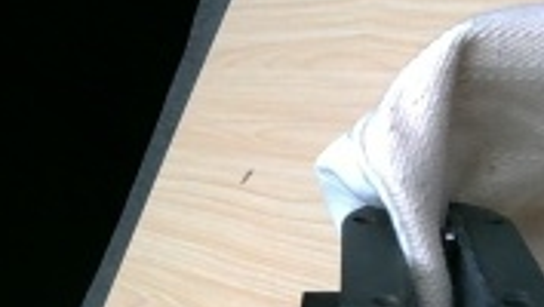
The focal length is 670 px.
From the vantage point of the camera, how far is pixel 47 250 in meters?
1.028

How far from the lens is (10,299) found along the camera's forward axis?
38.81 inches

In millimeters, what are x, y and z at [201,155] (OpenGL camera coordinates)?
(-60, -2, -607)

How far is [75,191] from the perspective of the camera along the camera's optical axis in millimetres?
1066

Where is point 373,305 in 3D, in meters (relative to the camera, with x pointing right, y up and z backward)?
(0.012, -0.018, -0.078)

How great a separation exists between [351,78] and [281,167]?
91 millimetres

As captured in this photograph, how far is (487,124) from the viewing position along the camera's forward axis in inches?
4.76

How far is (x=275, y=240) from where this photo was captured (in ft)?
1.690

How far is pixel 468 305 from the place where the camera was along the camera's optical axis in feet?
0.280

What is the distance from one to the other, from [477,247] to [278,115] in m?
0.484

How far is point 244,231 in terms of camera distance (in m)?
0.538

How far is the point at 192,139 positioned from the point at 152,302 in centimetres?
15.0

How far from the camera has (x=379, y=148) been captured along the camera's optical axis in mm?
94

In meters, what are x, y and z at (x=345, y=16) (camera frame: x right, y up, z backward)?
(0.064, 0.115, -0.573)

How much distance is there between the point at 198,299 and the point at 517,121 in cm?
44.6

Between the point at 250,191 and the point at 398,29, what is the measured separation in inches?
6.93

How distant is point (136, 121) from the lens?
1159mm
